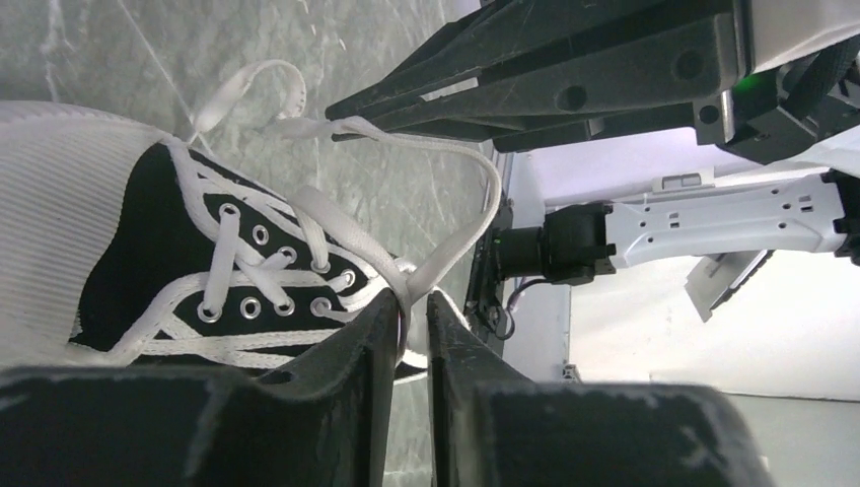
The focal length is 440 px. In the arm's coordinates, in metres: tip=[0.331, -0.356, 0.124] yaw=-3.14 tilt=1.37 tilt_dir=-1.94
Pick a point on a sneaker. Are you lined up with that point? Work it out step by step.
Sneaker: at (174, 268)
Going straight down, the gripper lands at: (278, 307)
Error right in the image ≈ -0.038 m
Error up in the image ≈ 0.009 m
Image right, in the arm's axes = (cos(yaw), sin(yaw)) = (cos(-3.14), sin(-3.14)) = (-1.000, -0.002)
Image up, in the arm's axes = (-sin(yaw), cos(yaw)) = (0.002, -1.000)
Move = error right * image right + error up * image up = -0.038 * (-1.000, -0.002) + 0.009 * (0.002, -1.000) = (0.038, -0.009) m
Goal = tip + move = (0.331, -0.356) + (0.038, -0.009) = (0.369, -0.365) m
Distance to move = sqrt(0.038^2 + (-0.009)^2) = 0.039 m
Lined up (within 0.02 m)? 0.039 >= 0.02, so no
